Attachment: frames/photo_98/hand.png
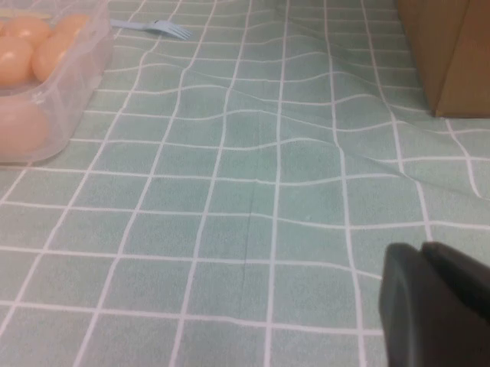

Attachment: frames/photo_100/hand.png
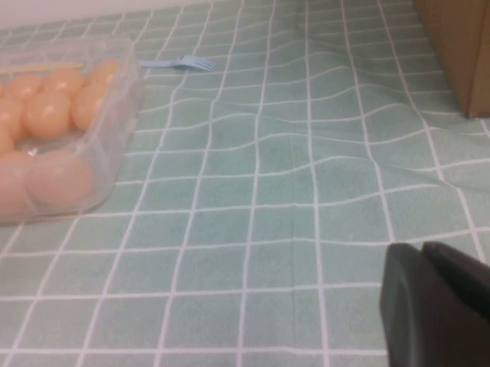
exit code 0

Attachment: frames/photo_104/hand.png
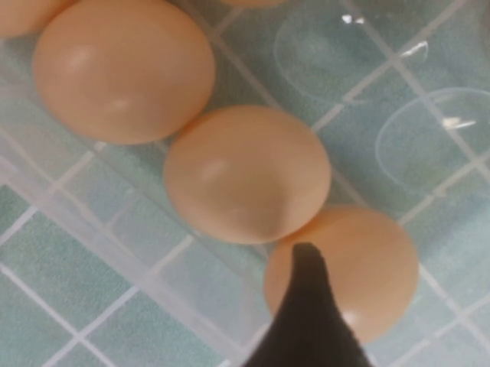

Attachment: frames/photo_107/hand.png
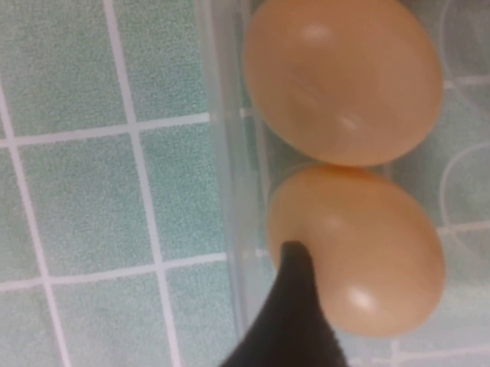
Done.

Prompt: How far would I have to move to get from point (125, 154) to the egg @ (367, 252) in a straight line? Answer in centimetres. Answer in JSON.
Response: {"answer_cm": 8.1}

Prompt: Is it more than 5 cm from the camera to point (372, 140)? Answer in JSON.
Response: {"answer": true}

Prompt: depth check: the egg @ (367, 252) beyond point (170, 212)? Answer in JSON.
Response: {"answer": false}

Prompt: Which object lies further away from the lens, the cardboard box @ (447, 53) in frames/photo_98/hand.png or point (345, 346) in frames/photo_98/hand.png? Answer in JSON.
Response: {"answer": "cardboard box @ (447, 53) in frames/photo_98/hand.png"}

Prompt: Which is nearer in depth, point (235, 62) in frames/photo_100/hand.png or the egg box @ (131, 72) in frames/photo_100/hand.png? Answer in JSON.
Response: {"answer": "egg box @ (131, 72) in frames/photo_100/hand.png"}

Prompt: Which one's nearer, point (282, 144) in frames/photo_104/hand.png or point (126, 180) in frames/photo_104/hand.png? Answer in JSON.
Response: {"answer": "point (282, 144) in frames/photo_104/hand.png"}

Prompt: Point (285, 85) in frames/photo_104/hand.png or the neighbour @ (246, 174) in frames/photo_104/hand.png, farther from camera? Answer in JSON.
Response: {"answer": "point (285, 85) in frames/photo_104/hand.png"}

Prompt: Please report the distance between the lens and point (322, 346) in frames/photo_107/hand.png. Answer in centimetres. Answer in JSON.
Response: {"answer_cm": 6.8}

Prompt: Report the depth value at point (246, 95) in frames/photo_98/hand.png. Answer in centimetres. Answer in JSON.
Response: {"answer_cm": 42.3}

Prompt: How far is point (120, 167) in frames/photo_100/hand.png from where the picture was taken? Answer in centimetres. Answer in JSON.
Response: {"answer_cm": 41.1}

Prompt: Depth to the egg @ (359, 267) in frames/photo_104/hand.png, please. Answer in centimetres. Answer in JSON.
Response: {"answer_cm": 13.6}

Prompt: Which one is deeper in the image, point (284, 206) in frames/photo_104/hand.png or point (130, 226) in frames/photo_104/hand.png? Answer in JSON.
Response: {"answer": "point (130, 226) in frames/photo_104/hand.png"}

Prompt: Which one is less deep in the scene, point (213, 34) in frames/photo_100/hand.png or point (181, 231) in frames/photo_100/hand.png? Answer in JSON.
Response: {"answer": "point (181, 231) in frames/photo_100/hand.png"}

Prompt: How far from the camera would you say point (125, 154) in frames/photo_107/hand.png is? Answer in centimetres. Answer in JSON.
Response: {"answer_cm": 15.0}

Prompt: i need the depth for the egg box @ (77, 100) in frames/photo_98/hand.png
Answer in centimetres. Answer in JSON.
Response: {"answer_cm": 37.7}

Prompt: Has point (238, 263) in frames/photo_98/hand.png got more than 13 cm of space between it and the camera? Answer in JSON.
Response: {"answer": true}

